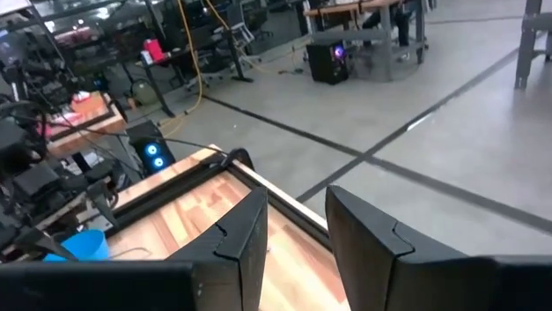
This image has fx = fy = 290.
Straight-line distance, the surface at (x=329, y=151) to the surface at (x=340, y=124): forty-six centimetres.
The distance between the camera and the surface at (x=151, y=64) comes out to three hundred ninety-one centimetres.
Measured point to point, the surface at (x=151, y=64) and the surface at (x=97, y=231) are three hundred eighty-five centimetres apart.
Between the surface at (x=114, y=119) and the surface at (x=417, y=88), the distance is two hundred sixty-six centimetres.
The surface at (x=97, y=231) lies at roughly fifty-eight centimetres from the camera.
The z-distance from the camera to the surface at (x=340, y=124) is two hundred sixty-two centimetres.
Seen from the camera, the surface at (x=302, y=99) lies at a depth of three hundred thirty-eight centimetres.
